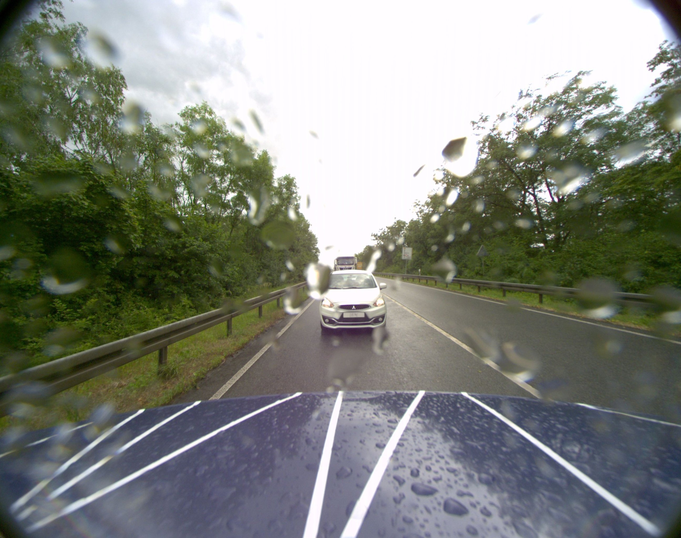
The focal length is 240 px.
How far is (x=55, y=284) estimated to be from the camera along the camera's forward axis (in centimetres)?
545

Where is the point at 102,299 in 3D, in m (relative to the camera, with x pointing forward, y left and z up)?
(5.96, 5.96, -0.70)

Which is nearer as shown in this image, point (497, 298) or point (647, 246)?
point (647, 246)

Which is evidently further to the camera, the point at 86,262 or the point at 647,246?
the point at 647,246

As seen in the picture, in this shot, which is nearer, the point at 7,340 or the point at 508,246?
the point at 7,340

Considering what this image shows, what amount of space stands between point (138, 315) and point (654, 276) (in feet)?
46.6

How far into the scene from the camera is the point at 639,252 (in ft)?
24.5

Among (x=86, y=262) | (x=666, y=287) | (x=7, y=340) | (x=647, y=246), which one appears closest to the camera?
(x=7, y=340)

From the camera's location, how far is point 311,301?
41.2 feet

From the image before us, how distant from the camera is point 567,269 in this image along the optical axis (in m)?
10.7

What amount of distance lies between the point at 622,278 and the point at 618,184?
12.7ft

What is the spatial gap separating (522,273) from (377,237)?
4538 cm

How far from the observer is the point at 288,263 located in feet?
86.3

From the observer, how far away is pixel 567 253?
35.5 ft

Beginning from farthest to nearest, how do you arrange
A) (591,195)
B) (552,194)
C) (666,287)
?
(552,194) → (591,195) → (666,287)

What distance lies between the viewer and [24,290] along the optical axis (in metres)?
4.54

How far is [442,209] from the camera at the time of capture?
17605mm

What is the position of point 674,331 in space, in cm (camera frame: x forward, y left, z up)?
(557, -774, -139)

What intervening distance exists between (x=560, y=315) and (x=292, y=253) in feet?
78.3

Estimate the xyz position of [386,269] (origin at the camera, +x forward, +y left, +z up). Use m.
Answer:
(50.73, -9.42, 0.56)

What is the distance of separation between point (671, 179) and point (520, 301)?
5951 mm

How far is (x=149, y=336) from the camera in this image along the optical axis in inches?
246

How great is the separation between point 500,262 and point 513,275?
1172mm
